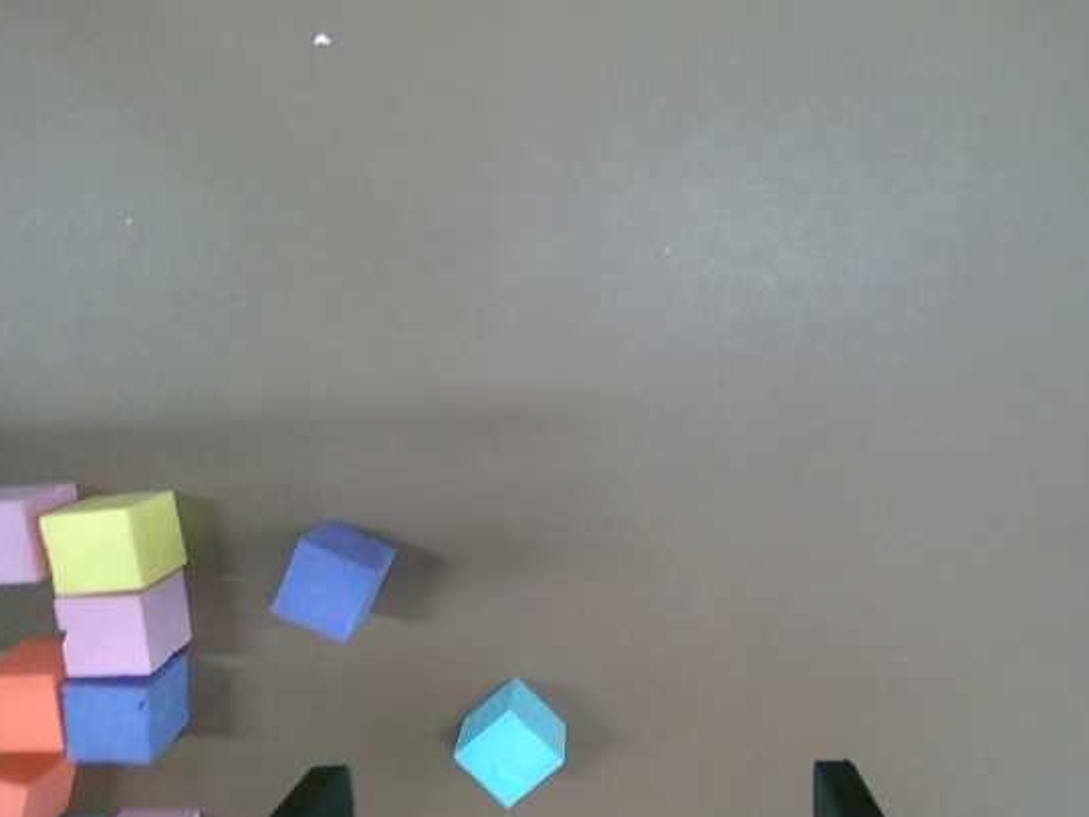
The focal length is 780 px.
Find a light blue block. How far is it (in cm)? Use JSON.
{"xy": [513, 741], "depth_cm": 58.7}
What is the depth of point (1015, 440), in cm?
61.0
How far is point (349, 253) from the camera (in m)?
0.561
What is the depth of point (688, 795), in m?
0.668
